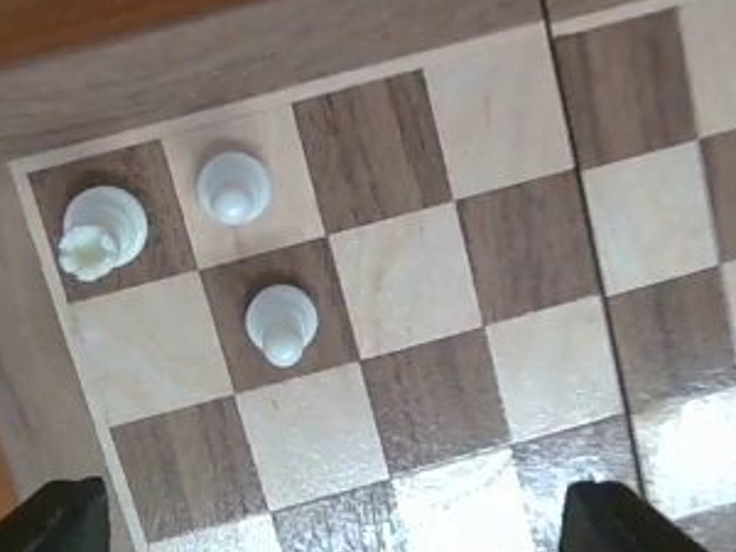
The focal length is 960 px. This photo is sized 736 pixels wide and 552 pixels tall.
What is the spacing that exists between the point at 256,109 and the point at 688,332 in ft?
0.37

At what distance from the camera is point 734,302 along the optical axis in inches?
9.08

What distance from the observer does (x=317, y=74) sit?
20.6 cm

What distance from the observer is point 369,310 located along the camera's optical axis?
0.22 m

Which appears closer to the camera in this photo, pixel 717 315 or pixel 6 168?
pixel 6 168

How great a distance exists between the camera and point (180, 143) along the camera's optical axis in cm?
20.6

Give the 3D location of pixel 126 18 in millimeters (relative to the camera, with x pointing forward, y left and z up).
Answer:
(222, 57, 61)

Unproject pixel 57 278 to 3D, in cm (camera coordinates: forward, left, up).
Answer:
(21.1, 6.9, 0.0)

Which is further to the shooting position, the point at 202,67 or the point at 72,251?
the point at 202,67

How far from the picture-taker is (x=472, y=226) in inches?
8.59

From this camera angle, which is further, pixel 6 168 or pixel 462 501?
pixel 462 501

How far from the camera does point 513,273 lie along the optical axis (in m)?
0.22

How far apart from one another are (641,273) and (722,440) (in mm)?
48

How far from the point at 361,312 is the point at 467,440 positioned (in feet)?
0.13

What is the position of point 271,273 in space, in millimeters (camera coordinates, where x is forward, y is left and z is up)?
(216, 22, 1)

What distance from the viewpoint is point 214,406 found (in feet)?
0.73

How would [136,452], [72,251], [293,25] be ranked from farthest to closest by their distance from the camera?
1. [136,452]
2. [293,25]
3. [72,251]

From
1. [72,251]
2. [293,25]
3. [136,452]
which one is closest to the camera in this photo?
[72,251]

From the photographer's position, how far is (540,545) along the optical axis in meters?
0.24

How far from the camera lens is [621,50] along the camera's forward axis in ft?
0.69

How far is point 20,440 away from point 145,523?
0.04 meters

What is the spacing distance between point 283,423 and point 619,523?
0.15m

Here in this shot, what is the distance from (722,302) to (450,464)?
7.5 cm
